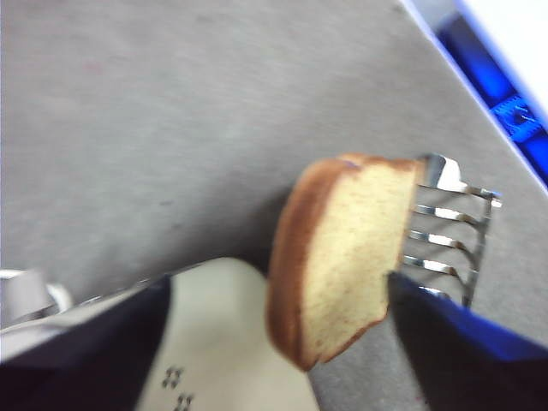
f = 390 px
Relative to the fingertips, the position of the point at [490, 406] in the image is lower.
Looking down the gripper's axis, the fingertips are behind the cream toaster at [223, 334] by 8.3cm.
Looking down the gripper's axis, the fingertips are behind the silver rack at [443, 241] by 14.2cm.
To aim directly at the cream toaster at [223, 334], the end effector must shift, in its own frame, down.
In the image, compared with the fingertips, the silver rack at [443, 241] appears higher.
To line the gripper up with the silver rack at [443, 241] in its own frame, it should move 11.3cm to the right and 4.8cm down.
